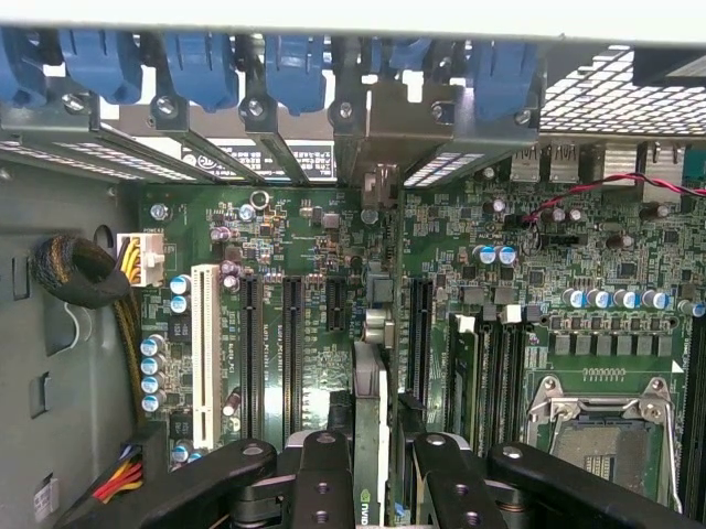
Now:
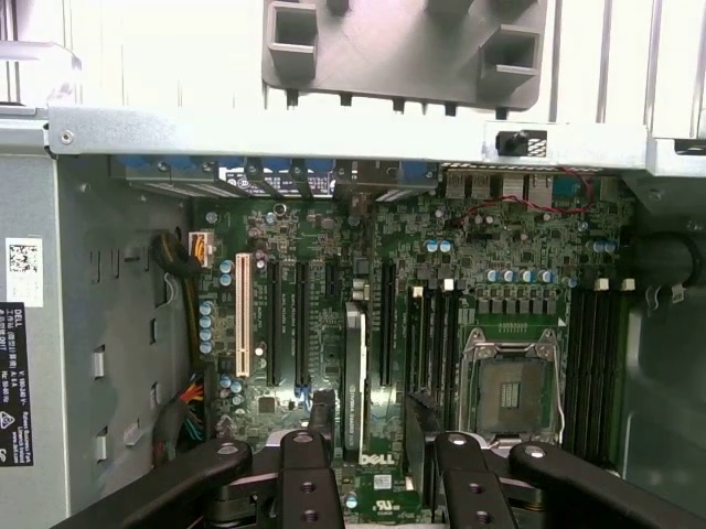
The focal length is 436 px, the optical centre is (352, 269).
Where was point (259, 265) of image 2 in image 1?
[228, 282]
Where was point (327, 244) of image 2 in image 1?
[329, 250]
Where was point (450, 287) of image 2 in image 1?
[516, 317]
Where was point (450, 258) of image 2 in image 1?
[513, 272]
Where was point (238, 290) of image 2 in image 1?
[196, 320]
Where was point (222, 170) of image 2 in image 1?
[108, 110]
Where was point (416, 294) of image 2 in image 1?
[464, 328]
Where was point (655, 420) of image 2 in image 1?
out of view
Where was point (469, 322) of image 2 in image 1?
[539, 366]
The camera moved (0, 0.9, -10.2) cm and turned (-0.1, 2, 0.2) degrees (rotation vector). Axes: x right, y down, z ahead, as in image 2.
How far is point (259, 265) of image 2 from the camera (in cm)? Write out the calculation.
In image 1: (228, 282)
Lens distortion: small
Corrected for the turn = (228, 282) rotated by (0.1, -2, -0.2) degrees = (211, 282)
Parallax in x = 211 - 259 = -48 px
Pixels from centre = 211 - 352 = -141 px
Depth = (focal length * move right - pixels from centre * move ahead) / parallax = (436 * 0 - (-141) * (-10.2)) / (-48) = (0 - 1438.2) / (-48) = -1438.2 / (-48) = 30.0 cm
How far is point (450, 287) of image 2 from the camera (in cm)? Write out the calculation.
In image 1: (516, 317)
Lens distortion: small
Corrected for the turn = (516, 317) rotated by (0.1, -2, -0.2) degrees = (499, 315)
Parallax in x = 499 - 450 = 49 px
Pixels from centre = 499 - 352 = 147 px
Depth = (focal length * move right - pixels from centre * move ahead) / parallax = (436 * 0 - 147 * (-10.2)) / 49 = (0 - (-1499.4)) / 49 = 1499.4 / 49 = 30.6 cm
